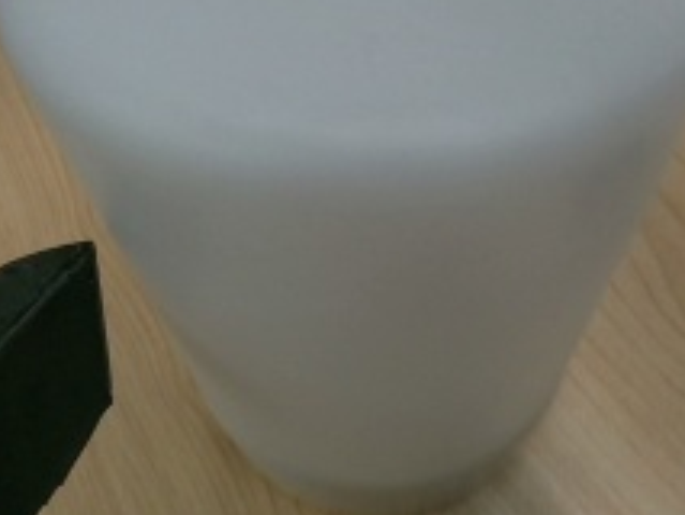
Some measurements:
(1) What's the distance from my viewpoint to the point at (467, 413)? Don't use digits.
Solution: Four inches.
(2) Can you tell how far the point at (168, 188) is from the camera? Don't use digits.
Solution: Three inches.
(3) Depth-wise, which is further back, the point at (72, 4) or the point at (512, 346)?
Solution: The point at (512, 346).
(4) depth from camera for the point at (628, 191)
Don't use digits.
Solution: Three inches.
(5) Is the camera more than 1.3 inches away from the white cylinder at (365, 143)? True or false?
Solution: True.
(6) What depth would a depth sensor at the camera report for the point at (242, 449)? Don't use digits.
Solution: Six inches.
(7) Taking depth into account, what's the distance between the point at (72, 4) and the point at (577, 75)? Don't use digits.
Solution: Two inches.
